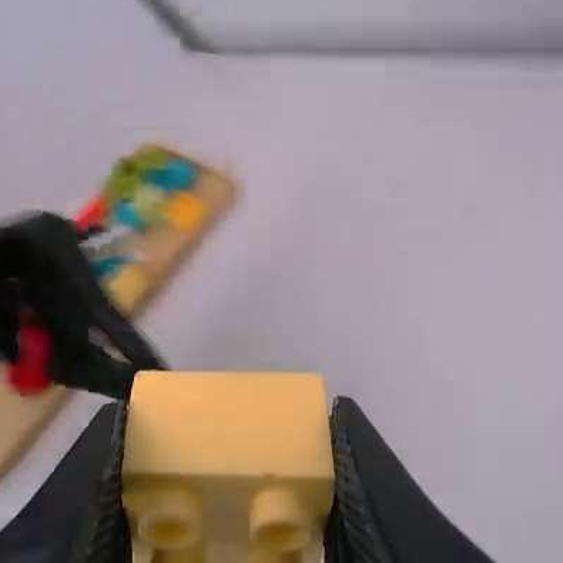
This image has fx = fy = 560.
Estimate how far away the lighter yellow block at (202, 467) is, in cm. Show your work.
Actual span ≈ 3.0 cm
Opposite edges: (123, 467), (331, 467)
Apparent span = 331 − 123 = 208 px
Depth = focal length × actual span / apparent span = 560 × 3.0 / 208 = 8.1 cm
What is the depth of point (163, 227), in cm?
57.5
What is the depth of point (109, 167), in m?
0.87
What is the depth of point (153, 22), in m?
0.84
